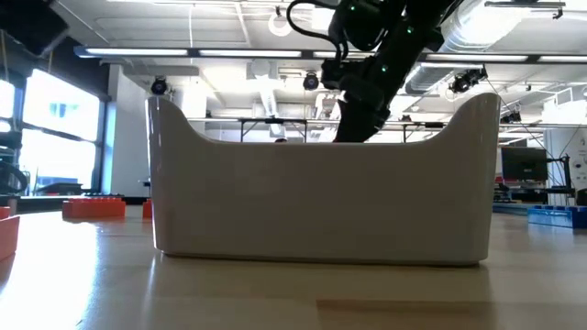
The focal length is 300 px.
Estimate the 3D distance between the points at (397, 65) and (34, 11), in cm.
39.4
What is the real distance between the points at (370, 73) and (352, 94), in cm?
8.4
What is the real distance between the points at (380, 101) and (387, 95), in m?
0.08
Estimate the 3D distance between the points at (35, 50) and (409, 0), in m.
0.43
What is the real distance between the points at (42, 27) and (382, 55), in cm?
37.5
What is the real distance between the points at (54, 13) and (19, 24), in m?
0.03
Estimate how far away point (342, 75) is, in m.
0.36
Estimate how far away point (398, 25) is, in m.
0.41
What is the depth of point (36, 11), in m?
0.27
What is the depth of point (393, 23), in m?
0.42
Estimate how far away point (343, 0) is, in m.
0.42
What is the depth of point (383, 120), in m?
0.48
